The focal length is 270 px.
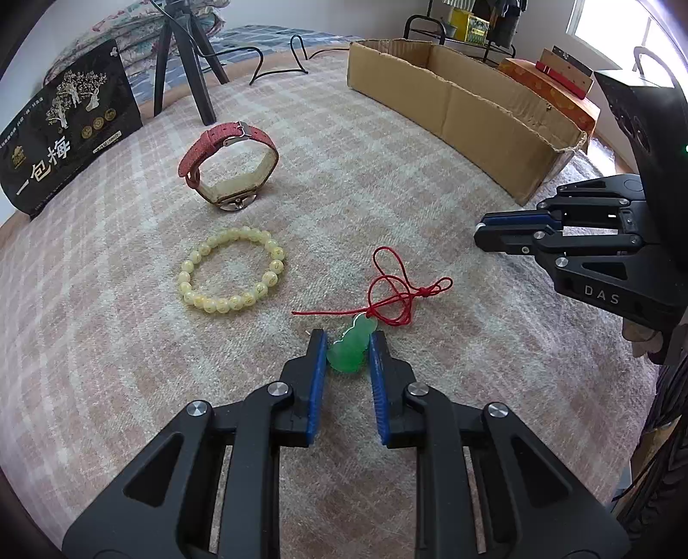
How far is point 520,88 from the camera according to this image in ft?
0.719

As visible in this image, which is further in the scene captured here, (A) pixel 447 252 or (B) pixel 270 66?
(B) pixel 270 66

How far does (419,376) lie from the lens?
114mm

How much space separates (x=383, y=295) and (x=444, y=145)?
6.45 inches

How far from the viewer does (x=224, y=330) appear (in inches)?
4.68

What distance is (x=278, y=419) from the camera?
68 mm

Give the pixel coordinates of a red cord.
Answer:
(396, 297)

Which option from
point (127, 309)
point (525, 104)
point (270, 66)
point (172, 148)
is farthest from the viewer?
point (270, 66)

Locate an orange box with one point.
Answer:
(555, 90)

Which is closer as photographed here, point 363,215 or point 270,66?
point 363,215

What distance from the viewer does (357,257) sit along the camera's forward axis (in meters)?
0.143

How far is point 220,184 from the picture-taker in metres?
0.158

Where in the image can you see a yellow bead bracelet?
(232, 271)

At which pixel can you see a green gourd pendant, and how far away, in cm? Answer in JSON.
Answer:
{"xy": [353, 348], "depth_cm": 11.4}

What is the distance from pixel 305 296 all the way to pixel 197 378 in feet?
0.227

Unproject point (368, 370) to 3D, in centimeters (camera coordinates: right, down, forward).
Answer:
(1.1, 4.5, 11.4)

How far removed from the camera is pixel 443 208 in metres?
0.168

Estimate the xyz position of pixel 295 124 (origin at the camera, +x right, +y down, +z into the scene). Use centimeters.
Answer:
(-4.5, -13.3, 21.2)

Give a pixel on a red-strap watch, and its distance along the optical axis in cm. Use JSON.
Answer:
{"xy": [228, 168], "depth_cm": 17.9}

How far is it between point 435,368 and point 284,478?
0.088m

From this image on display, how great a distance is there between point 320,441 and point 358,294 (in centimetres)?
7.4

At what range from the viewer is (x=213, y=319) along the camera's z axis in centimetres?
12.1
